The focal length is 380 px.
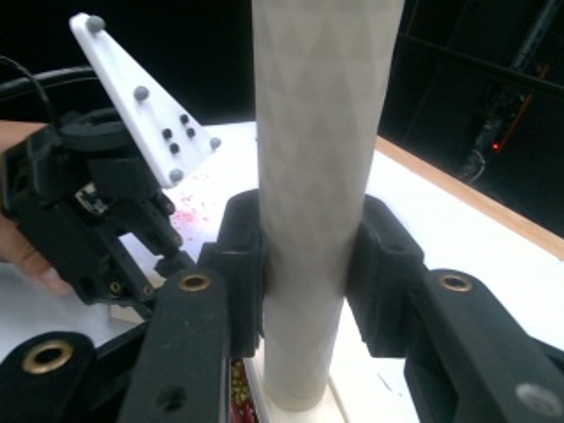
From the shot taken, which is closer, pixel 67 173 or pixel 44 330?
pixel 67 173

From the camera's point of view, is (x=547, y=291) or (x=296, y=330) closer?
(x=296, y=330)

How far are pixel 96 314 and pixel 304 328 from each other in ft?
0.64

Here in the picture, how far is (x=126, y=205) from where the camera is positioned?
8.59 inches

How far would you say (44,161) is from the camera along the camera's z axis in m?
0.16

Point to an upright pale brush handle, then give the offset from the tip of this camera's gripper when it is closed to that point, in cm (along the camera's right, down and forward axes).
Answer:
(321,177), offset (0.2, -1.3, -4.0)

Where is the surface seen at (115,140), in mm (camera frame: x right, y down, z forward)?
(-71, -30, 160)

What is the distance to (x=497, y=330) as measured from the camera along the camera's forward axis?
5.9 centimetres

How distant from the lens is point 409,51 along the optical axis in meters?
1.32

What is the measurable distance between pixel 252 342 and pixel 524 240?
43.9cm

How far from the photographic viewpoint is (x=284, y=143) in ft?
0.23

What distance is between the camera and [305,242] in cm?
8.1

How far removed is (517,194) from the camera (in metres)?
1.78

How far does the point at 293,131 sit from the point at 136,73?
0.11 m

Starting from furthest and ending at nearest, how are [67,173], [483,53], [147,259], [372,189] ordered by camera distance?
1. [483,53]
2. [372,189]
3. [147,259]
4. [67,173]

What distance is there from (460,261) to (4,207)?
36.2cm

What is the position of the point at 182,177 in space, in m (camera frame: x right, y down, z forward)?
(-0.043, -0.015, 0.165)

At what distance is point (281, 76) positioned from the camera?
0.06 metres
